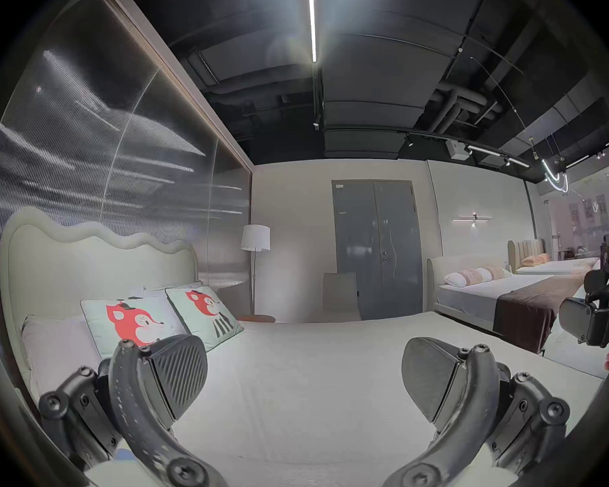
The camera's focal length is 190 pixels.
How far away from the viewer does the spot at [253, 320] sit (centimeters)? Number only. 188.1
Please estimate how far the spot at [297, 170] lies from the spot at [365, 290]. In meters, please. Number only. 2.317
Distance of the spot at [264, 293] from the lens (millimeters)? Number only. 2949
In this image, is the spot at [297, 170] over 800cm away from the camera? Nope.
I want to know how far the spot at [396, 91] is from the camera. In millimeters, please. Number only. 1560
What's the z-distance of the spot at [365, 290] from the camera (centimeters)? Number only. 287.6
